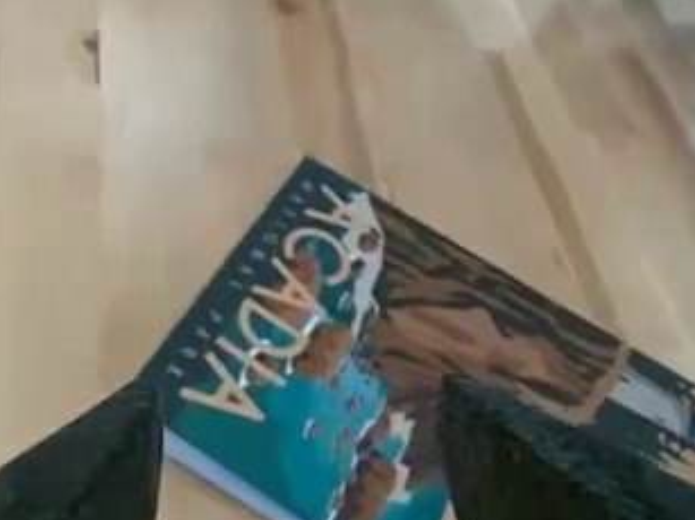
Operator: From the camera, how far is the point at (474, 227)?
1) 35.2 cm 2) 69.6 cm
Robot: 1)
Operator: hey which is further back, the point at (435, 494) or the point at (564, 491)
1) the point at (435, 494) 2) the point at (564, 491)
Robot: 1)
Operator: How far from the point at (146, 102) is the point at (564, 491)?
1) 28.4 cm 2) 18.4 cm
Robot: 1)
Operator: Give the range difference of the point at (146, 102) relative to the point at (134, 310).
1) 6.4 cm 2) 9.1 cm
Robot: 1)
